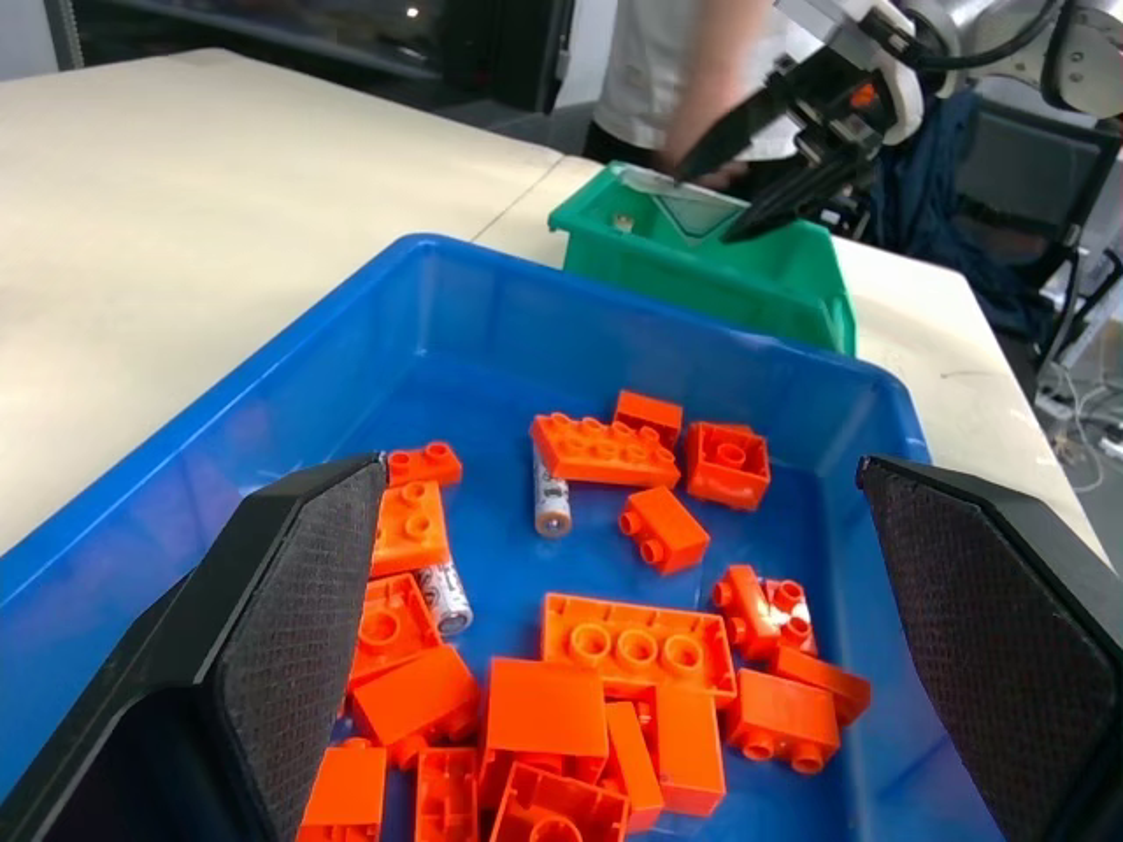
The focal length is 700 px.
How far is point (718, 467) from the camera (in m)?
0.285
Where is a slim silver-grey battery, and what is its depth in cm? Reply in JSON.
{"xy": [443, 588], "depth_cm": 21.8}
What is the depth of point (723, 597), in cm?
24.1
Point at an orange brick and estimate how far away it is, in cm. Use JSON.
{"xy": [590, 451], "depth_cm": 28.0}
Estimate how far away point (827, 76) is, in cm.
33.3
